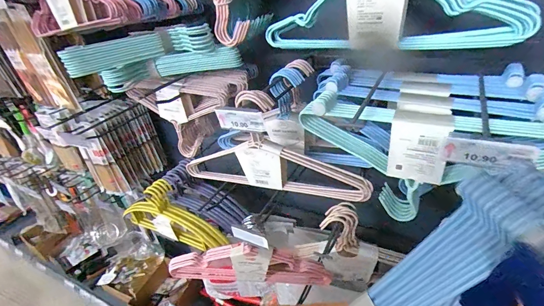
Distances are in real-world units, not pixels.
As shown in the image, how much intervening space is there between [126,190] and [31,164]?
0.550 m

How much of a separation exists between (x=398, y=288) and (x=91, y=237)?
1640 millimetres

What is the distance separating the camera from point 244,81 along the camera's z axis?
2.344 feet

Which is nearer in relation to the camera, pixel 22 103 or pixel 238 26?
pixel 238 26

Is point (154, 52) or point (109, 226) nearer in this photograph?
point (154, 52)

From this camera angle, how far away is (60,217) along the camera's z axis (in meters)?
1.468

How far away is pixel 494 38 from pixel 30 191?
1.603 m

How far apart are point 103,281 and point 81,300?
0.219m

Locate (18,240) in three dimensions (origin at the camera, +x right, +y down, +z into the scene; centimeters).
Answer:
(-163.0, 56.1, 190.1)

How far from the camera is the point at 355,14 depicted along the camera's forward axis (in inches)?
19.04

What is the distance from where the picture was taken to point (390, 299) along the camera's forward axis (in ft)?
0.747

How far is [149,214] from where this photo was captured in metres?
0.917

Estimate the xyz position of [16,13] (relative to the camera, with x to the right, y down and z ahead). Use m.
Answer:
(-0.596, -0.325, 0.689)

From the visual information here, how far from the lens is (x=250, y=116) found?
47.0 centimetres

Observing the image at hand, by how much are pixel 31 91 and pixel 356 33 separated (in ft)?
3.544

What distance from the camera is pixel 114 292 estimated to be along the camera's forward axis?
144.6 centimetres

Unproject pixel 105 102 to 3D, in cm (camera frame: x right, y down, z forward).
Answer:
(-57.7, -17.6, 102.4)

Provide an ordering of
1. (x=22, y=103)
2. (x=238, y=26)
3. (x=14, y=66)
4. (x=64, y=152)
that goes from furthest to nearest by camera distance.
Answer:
(x=64, y=152) > (x=22, y=103) > (x=14, y=66) > (x=238, y=26)

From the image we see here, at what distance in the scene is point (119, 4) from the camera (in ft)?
2.008

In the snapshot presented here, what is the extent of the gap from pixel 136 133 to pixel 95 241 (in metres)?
0.786

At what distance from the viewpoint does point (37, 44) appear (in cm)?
76.7

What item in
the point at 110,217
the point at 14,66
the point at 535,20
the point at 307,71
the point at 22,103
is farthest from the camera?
the point at 110,217

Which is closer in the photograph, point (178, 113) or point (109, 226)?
point (178, 113)
